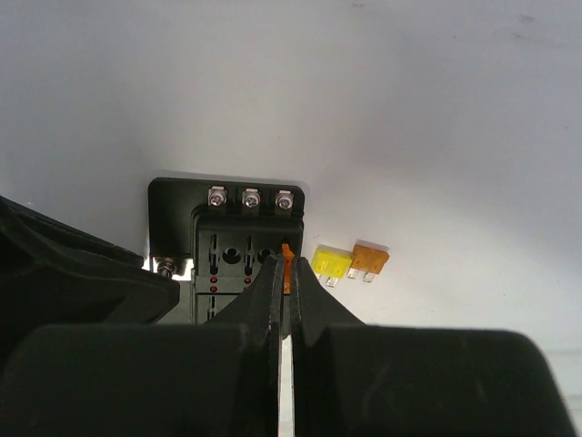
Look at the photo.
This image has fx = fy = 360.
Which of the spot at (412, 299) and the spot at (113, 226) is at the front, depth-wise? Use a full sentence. Of the spot at (412, 299) and the spot at (113, 226), the lower depth value goes to the spot at (113, 226).
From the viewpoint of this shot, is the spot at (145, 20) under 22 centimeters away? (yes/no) Yes
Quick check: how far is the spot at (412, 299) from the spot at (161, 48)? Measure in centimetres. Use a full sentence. The Euclidean distance from the spot at (412, 299) to the spot at (161, 48) measures 17.7 centimeters.
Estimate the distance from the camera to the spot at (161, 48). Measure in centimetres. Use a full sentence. Judging by eye, the spot at (161, 48) is 14.2 centimeters from the camera.
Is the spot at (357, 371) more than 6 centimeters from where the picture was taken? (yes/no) No
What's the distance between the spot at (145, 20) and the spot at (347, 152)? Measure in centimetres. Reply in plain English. Straight-line distance, the spot at (145, 20) to the spot at (347, 152): 10.0 centimeters.
